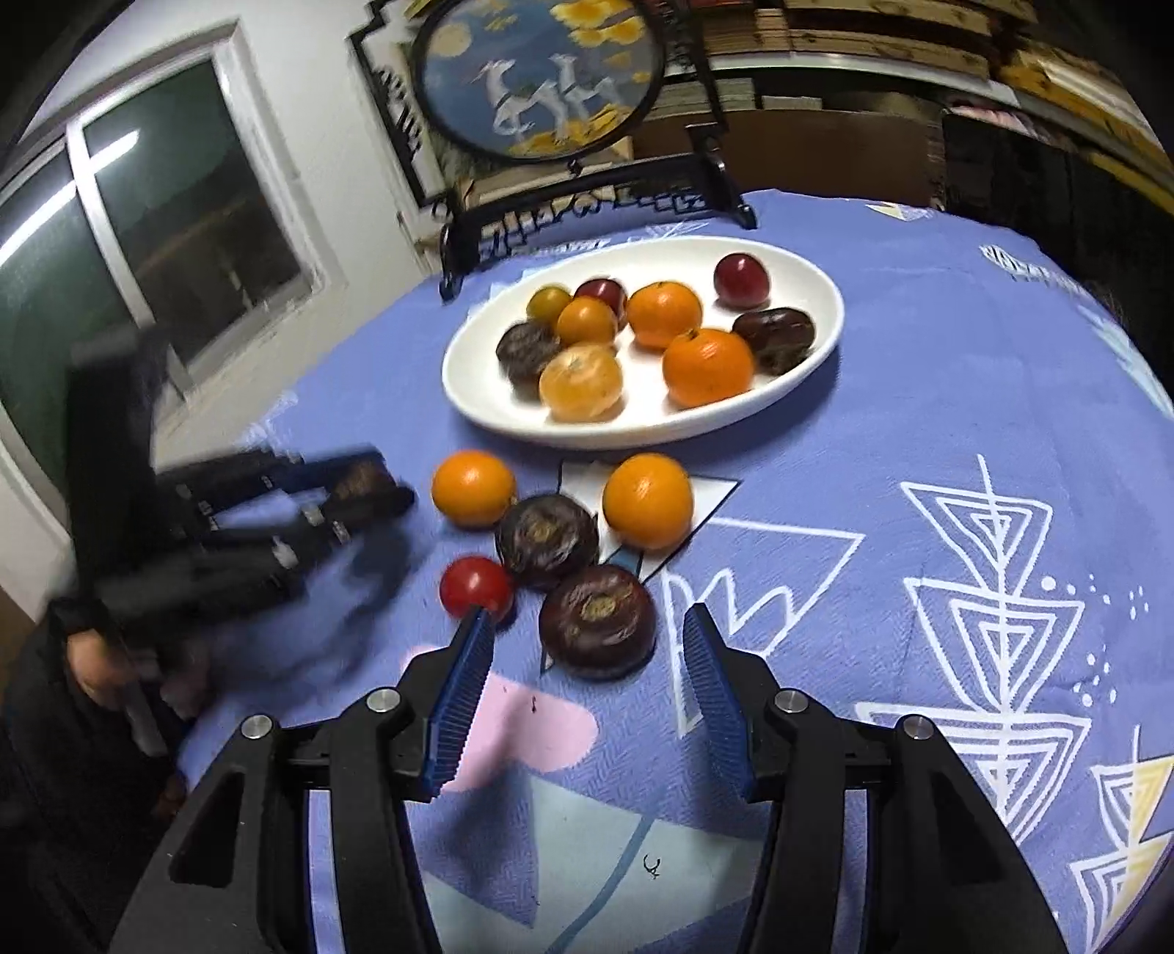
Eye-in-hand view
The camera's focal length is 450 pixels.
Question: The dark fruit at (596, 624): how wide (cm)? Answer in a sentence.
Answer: It's about 3.9 cm across.

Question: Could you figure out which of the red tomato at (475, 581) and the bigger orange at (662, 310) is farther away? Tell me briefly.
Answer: Probably the bigger orange.

